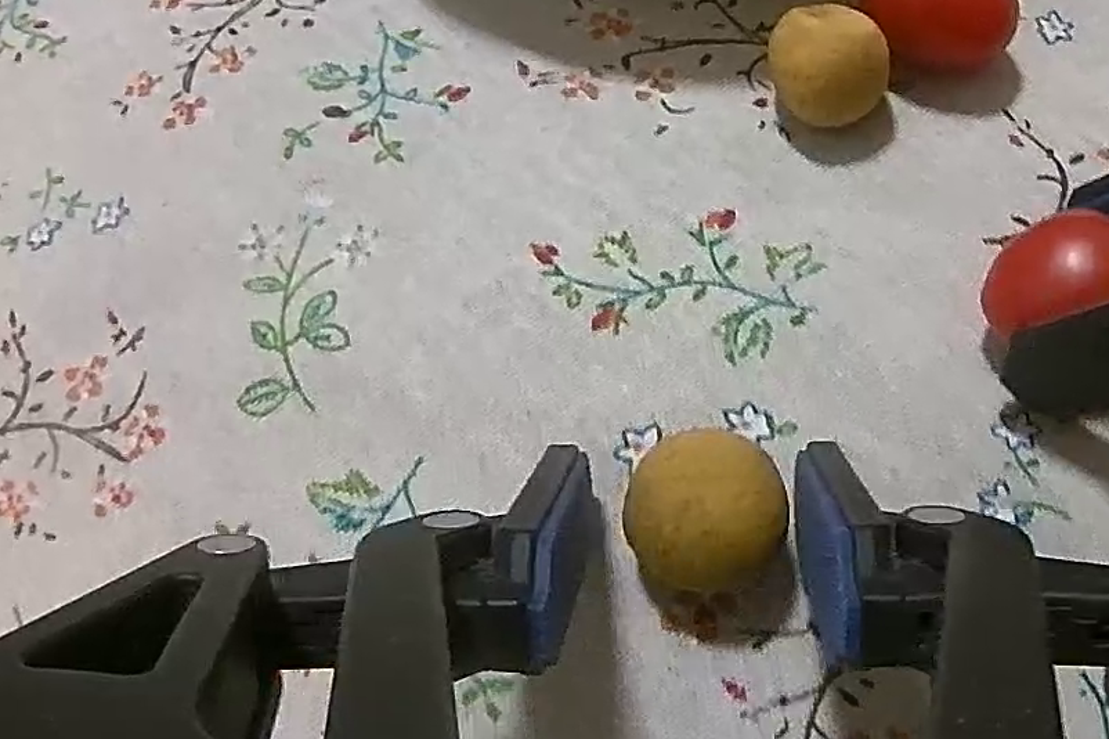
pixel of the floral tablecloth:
(151,187)
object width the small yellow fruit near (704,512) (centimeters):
2.5
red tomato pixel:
(939,0)
